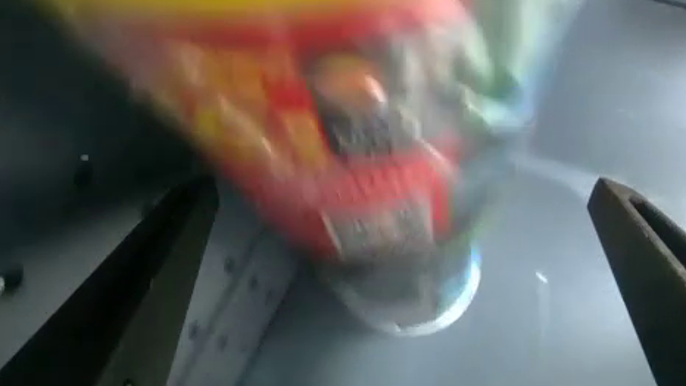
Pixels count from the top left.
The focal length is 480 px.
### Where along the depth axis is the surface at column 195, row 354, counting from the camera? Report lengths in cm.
17.2 centimeters

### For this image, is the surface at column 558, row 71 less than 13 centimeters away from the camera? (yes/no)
no

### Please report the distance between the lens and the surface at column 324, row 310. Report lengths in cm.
21.6 centimeters

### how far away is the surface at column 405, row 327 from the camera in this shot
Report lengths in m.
0.205 meters

